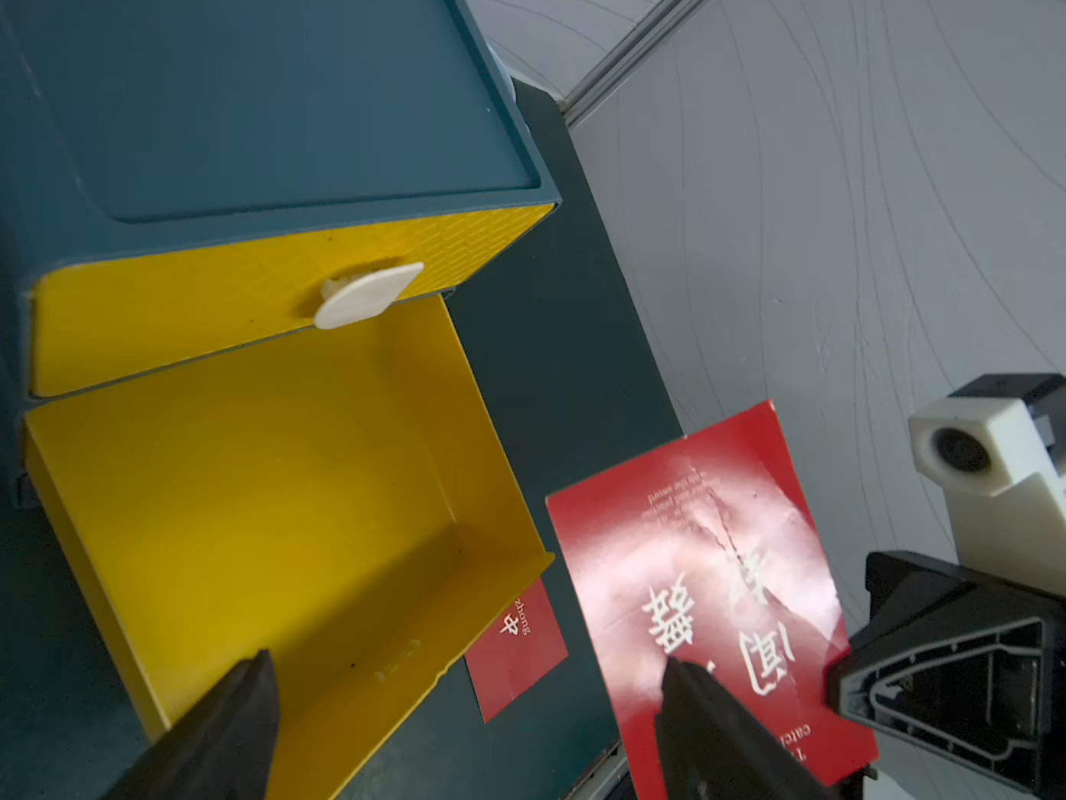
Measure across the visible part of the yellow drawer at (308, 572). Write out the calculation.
Actual size ≈ 19.0 cm
Edges: (113, 656), (516, 484)
Size in pixels = √((516 - 113)² + (656 - 484)²) = 438 px
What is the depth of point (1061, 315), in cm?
48.9
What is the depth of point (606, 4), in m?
0.64
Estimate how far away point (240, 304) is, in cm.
14.9
